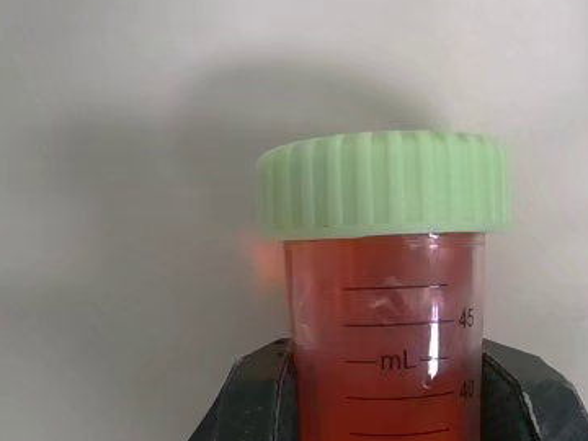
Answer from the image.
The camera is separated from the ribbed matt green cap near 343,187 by 3.0 in.
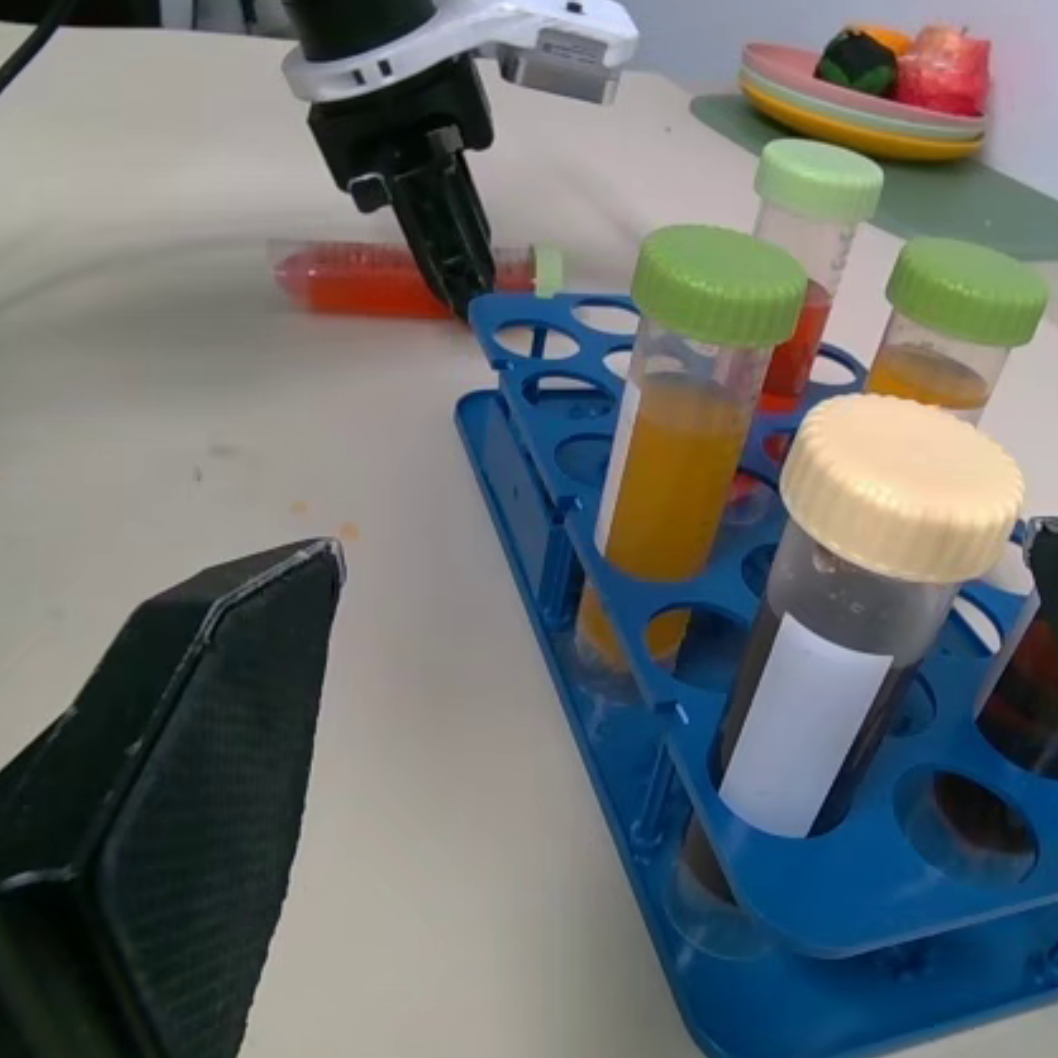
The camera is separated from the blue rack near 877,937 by 6.4 in.
